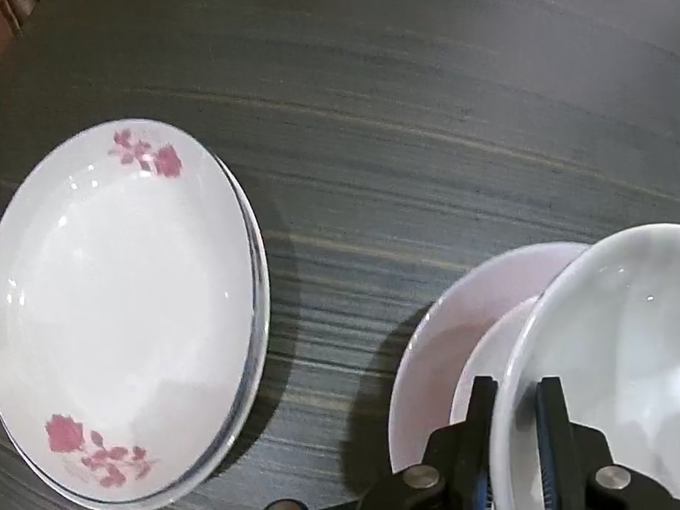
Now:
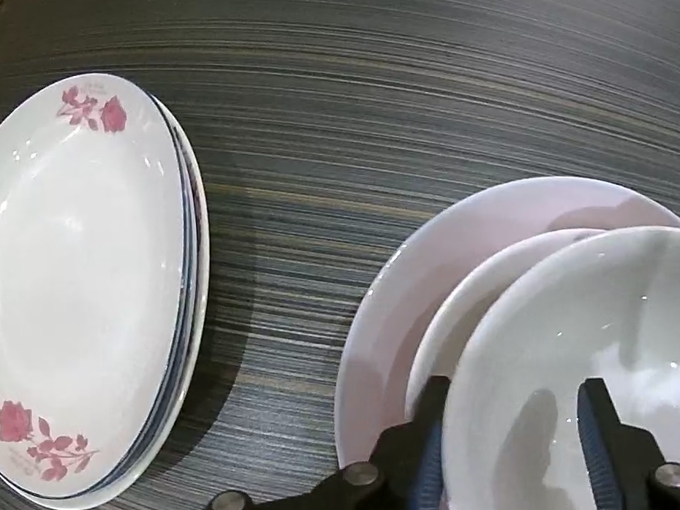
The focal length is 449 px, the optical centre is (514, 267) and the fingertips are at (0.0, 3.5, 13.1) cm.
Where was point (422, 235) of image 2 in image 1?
[456, 287]
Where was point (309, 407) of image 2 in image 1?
[349, 423]
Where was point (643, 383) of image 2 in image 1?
[646, 385]
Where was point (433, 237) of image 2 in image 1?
[465, 287]
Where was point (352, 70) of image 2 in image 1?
[379, 131]
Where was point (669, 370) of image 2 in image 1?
[670, 371]
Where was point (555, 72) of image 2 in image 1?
[554, 136]
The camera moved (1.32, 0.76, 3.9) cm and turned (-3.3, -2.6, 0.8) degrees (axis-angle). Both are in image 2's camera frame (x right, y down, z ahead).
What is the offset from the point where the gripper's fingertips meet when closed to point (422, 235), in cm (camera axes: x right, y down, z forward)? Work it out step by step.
Same point in image 1: (456, 287)
Lens distortion: small
Corrected for the turn = (456, 287) rotated by (3.3, 2.6, -0.8) degrees = (477, 262)
Disparity in x = 477 − 422 = 55 px
Pixels from centre = 477 − 514 = -37 px
Depth = (focal length × move right − pixels from centre × move ahead) / disparity = (449 × 1.32 − (-37) × 3.9) / 55 = (592.68 − (-144.3)) / 55 = 736.98 / 55 = 13.4 cm
Right of the camera = (x − centre x) × depth / focal length = (422 − 514) × 13.4 / 449 = -2.7 cm
Down from the camera = (y − centre y) × depth / focal length = (235 − 267) × 13.4 / 449 = -1.0 cm
Offset = (right, down, depth) − fingertips = (-2.7, -1.0, 13.4) − (0.0, 3.5, 13.1) = (-2.7, -4.5, 0.3) cm
Between the fingers? no
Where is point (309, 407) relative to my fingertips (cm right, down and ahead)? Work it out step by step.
Same point in image 1: (349, 423)
Lens distortion: too large to triangulate
Depth by eye ≈ 15.7 cm
Right of the camera ≈ -8.0 cm
Down from the camera ≈ 5.5 cm
Offset = (right, down, depth) − fingertips = (-8.0, 5.5, 15.7) − (0.0, 3.5, 13.1) = (-8.0, 2.0, 2.6) cm
Between the fingers? no
